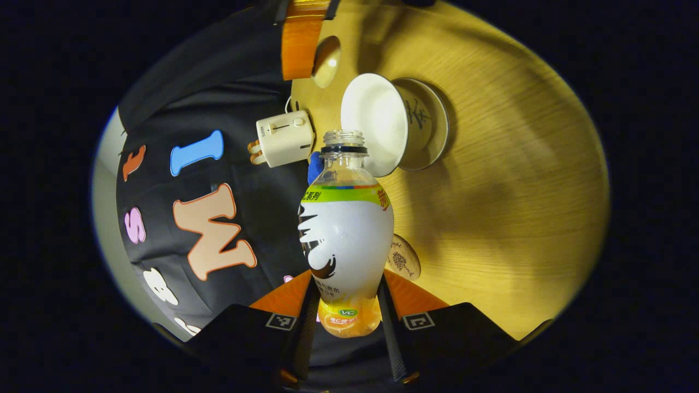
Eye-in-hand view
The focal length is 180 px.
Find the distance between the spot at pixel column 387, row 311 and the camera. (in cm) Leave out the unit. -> 7.8
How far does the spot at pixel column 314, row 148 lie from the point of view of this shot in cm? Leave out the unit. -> 51.4
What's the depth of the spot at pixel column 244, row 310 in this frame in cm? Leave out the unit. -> 6.2
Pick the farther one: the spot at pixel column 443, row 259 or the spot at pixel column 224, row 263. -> spot at pixel column 224, row 263
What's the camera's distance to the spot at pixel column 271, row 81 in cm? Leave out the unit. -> 61.5
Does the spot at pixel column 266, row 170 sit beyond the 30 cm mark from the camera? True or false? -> True
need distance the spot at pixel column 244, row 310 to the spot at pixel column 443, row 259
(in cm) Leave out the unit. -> 19.7
